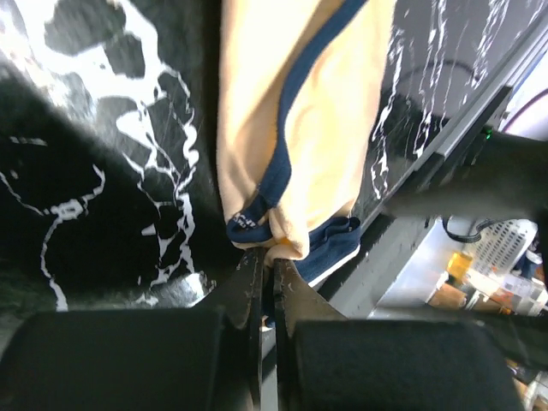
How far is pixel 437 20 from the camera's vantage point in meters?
0.193

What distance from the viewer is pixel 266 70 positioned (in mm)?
105

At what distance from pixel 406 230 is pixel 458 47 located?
0.164 meters

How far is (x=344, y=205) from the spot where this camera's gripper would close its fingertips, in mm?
46

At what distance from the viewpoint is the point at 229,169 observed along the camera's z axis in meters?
0.112

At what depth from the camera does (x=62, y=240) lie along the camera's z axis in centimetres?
8.5

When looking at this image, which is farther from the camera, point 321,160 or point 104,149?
point 321,160

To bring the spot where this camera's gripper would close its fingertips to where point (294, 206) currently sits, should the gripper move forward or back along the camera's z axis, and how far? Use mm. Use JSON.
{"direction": "back", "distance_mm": 20}

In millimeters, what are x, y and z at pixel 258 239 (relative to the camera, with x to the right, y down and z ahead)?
(-7, 12, 130)

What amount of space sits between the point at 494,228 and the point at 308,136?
73.8 centimetres

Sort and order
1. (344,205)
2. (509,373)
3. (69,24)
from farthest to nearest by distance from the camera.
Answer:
(344,205), (69,24), (509,373)

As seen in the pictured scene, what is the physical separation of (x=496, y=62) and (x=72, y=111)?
1.294 ft

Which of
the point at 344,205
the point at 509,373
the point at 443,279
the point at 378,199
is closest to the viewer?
the point at 509,373

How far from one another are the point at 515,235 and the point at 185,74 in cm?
78.2

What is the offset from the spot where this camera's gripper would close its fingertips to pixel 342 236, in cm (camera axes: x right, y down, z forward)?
(3.7, -0.5, 2.4)

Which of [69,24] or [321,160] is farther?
[321,160]

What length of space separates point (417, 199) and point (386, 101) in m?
0.064

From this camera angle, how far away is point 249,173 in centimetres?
11.4

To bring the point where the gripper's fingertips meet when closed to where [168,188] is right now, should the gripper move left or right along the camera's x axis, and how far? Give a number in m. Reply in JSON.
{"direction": "left", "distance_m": 0.031}

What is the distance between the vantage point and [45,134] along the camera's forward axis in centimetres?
7.3

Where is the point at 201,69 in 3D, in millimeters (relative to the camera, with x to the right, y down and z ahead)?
(-21, -39, 94)

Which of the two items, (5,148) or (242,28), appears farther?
(242,28)

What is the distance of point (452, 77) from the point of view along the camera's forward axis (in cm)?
25.5

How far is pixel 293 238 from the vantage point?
0.427ft

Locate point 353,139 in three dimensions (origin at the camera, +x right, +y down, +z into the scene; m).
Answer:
(0.035, -0.031, 0.149)

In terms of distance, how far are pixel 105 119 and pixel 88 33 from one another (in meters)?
0.019

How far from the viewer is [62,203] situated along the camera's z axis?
8.2cm
